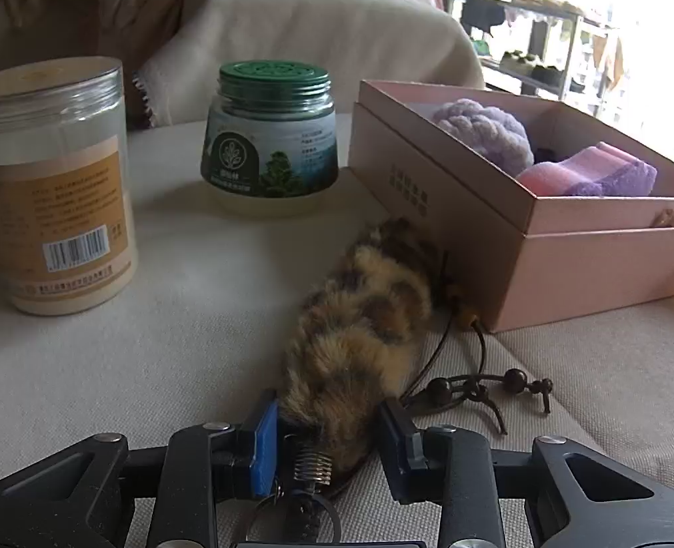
1. Which one's nearer, the point at (289,318) or the point at (220,442)?
the point at (220,442)
2. Estimate how far from the lens the point at (423,367) is. Report lengths in mm. A rough figure will do.
196 mm
3. i need the depth for the point at (484,493)
Report lengths in mm. A rough figure will do.
76 mm
4. How much further away from here is the point at (671,283) than the point at (544,287) in mm? A rough figure will do.
43 mm
5. I want to know how far the point at (289,318) is from the point at (484,493). Report lengths in mm. A rough figure will do.
147 mm
6. What's the camera depth reading for the point at (325,388) in mm? A rough figure will do.
139 mm
7. How distant is the point at (544,287) from the point at (671,283) in mm? A rough figure will do.
118 mm
